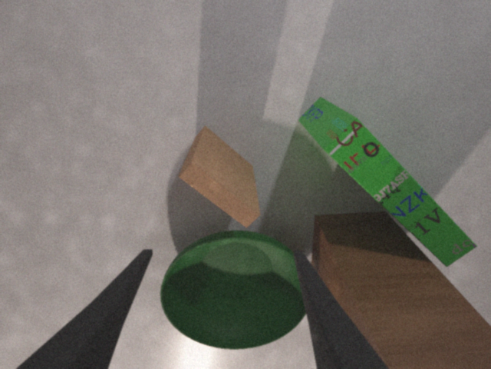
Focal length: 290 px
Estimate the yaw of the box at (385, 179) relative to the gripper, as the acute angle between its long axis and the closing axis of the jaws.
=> 41 deg
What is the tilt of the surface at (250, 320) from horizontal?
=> 43 deg
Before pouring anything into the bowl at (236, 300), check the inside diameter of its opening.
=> 17 cm
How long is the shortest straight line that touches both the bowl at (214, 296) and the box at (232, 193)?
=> 5 cm
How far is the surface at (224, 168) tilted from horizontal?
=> 90 deg
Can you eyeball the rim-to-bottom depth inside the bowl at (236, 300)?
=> 4 cm
